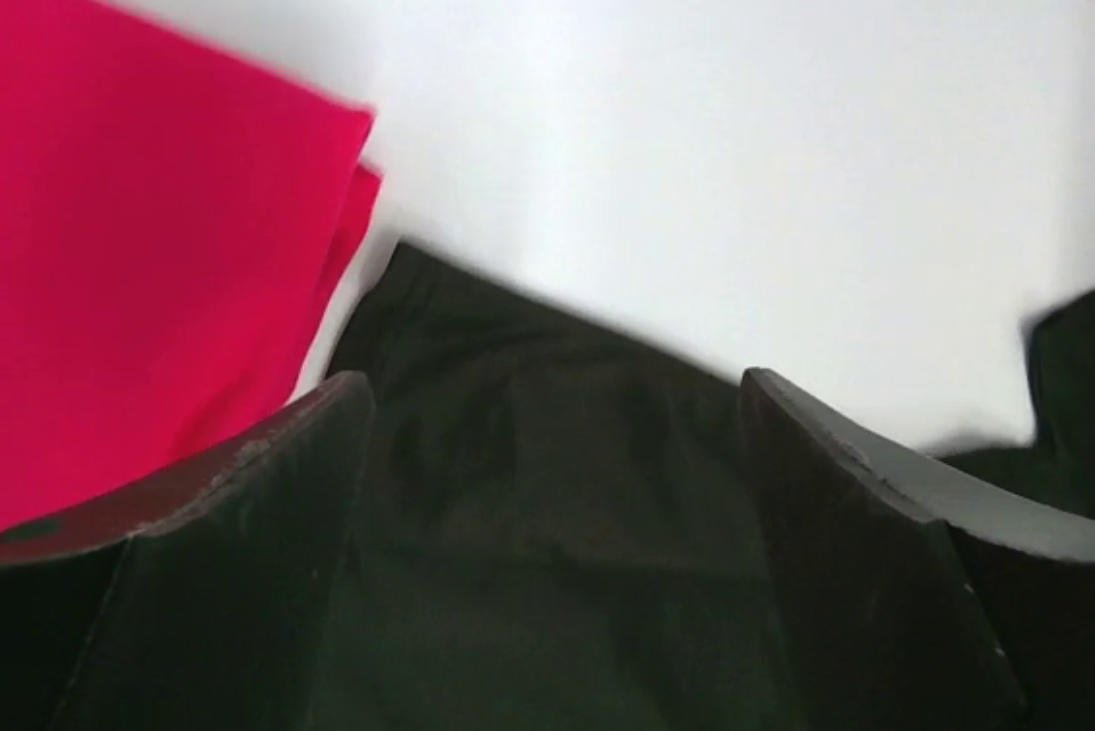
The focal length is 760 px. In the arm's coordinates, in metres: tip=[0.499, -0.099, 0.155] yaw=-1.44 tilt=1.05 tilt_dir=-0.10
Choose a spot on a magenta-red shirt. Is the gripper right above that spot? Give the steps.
Magenta-red shirt: at (109, 218)
Where the gripper would land: (413, 394)
Error right in the picture ≈ -0.098 m
Error up in the picture ≈ 0.053 m
Picture right, in the arm's axes = (cos(yaw), sin(yaw)) = (cos(-1.44), sin(-1.44)) = (0.130, -0.991)
Picture up, in the arm's axes = (-sin(yaw), cos(yaw)) = (0.991, 0.130)
Move = error right * picture right + error up * picture up = -0.098 * (0.130, -0.991) + 0.053 * (0.991, 0.130) = (0.040, 0.104) m
Goal = tip + move = (0.499, -0.099) + (0.040, 0.104) = (0.539, 0.005) m
Length of the move = sqrt(0.040^2 + 0.104^2) = 0.111 m
Lined up (within 0.02 m)? 0.111 >= 0.02, so no
